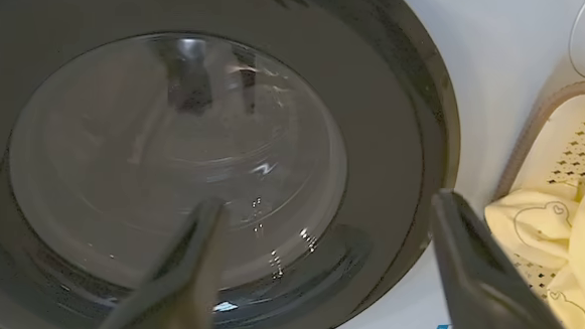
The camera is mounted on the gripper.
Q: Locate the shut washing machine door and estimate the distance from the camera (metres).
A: (153, 118), 0.433 meters
